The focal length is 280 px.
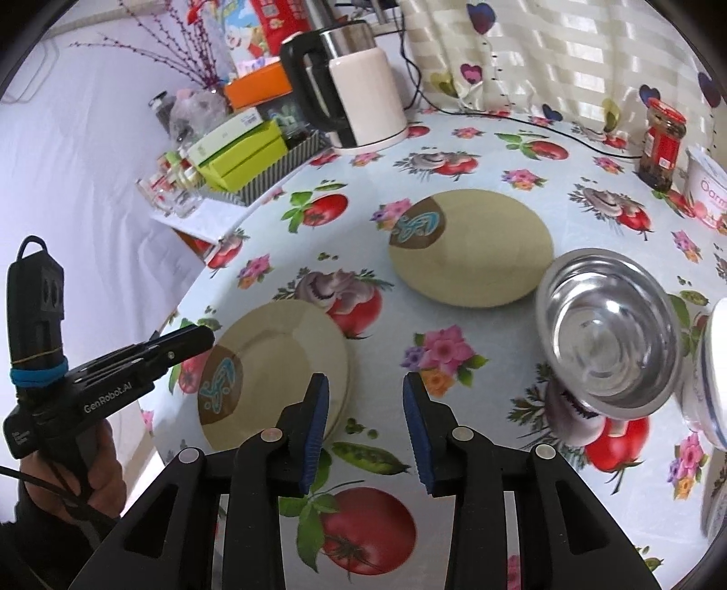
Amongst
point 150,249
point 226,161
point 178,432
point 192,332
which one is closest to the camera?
point 192,332

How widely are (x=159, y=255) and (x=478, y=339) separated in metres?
1.154

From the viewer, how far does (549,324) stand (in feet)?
0.473

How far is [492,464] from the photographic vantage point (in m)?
0.062

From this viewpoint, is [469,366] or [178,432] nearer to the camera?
[469,366]

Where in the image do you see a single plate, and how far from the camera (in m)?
(486, 253), 0.226 m

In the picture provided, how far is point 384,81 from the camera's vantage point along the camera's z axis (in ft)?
1.088

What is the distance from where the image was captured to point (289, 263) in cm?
31.0

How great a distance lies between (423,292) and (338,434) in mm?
122

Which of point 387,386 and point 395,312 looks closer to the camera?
point 387,386

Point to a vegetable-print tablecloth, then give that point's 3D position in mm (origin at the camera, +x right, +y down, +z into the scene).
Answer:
(477,150), at (169, -232, 337)

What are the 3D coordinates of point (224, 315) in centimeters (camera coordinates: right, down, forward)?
(-16.2, 0.8, 29.9)

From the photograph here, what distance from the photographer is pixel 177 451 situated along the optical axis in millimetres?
214

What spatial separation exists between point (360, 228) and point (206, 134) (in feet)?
2.177

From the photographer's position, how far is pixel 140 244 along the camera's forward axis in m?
0.802

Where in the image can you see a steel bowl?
[609, 336]

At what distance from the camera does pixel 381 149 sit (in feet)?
1.346

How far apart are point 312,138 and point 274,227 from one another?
24.7 cm

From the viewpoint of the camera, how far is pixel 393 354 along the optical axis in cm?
20.9

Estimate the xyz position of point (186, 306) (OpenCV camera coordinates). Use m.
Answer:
(-0.251, -0.003, 0.341)
